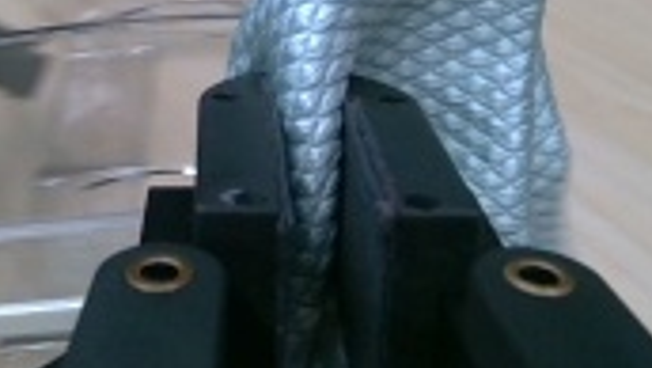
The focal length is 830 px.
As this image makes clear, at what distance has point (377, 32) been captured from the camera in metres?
0.099

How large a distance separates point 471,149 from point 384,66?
1.6 cm

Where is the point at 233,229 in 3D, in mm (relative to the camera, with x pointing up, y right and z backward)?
(-4, -8, -73)

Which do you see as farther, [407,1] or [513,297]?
[407,1]

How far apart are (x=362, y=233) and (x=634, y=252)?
0.249 m

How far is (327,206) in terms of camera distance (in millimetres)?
92

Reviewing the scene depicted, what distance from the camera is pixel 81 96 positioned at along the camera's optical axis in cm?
36.2

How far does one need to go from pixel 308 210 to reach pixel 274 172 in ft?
0.046

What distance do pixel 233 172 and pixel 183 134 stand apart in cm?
27.3

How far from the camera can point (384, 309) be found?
7.5 cm

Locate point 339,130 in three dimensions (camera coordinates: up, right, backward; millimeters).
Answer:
(6, 1, -94)

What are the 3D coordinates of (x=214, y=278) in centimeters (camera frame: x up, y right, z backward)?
(-0.8, -0.9, -6.7)

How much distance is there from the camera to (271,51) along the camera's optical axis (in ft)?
0.317

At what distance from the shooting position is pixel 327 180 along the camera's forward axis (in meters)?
0.092

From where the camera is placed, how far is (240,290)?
7.5cm

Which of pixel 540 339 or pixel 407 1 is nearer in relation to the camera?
pixel 540 339

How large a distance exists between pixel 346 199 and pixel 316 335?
0.016 m

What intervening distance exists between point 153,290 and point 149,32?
34.6 cm

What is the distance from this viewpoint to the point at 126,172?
1.088ft

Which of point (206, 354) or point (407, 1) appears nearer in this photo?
point (206, 354)

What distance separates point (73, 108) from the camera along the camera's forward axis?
1.177 feet
